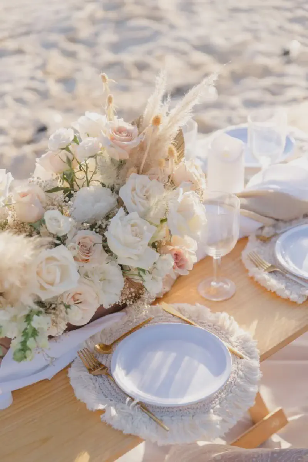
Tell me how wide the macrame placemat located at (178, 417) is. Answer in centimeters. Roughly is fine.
~32cm
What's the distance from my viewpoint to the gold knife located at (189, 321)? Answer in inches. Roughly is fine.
~64in
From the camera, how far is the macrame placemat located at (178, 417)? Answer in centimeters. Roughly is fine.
~144cm
